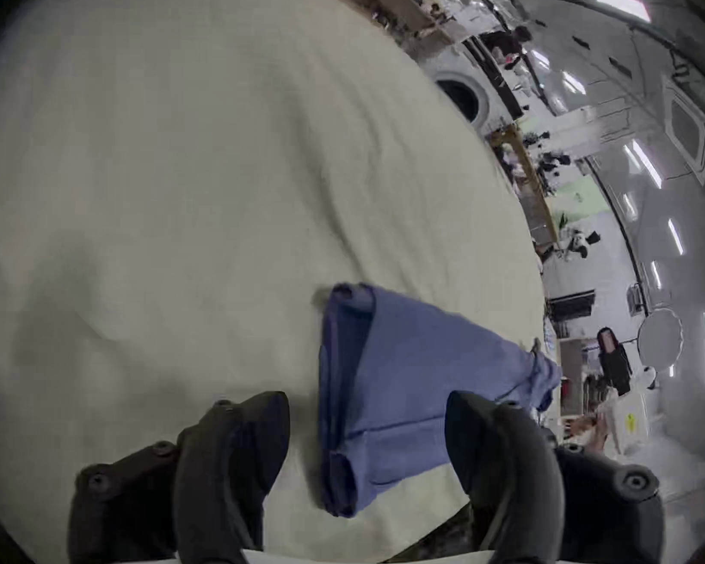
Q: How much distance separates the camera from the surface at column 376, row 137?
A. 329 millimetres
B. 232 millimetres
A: B
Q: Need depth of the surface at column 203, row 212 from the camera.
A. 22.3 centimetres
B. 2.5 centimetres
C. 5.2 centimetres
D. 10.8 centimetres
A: D
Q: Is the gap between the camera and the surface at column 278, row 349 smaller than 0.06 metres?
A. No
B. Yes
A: A
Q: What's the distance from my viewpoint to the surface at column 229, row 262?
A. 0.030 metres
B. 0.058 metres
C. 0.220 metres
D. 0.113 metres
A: D
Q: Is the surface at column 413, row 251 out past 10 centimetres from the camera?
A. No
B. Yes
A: B
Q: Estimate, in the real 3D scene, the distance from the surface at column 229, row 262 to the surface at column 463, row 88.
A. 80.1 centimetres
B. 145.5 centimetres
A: B
